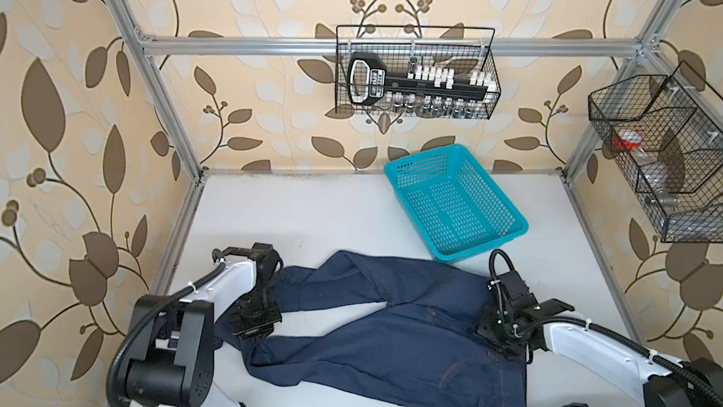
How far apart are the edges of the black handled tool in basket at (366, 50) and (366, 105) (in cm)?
11.7
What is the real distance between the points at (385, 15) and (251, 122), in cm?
47.6
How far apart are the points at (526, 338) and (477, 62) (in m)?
0.66
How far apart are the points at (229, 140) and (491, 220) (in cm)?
79.8
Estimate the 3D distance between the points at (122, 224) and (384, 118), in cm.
70.9
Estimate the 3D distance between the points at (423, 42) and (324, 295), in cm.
64.8
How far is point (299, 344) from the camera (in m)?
0.86
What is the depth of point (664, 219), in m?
0.65
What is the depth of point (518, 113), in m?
1.11
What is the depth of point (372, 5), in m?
0.88
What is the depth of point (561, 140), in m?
1.17
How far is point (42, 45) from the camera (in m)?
0.69
